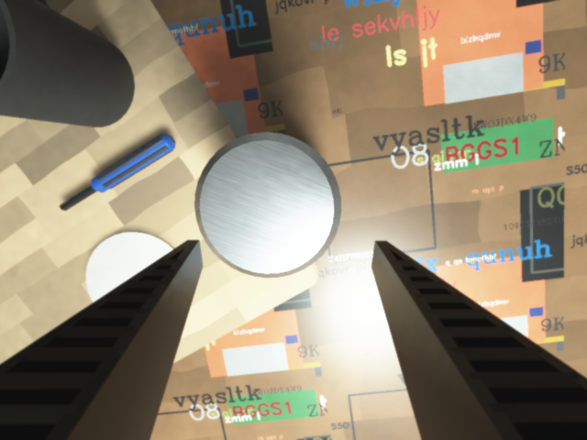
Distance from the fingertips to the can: 1.4 in.
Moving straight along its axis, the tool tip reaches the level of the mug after 3.0 in.
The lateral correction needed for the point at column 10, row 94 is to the left.
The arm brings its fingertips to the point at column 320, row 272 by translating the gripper 1.1 in right, 3.8 in down and 4.7 in forward.
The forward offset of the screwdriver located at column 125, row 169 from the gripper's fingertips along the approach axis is 5.4 in.
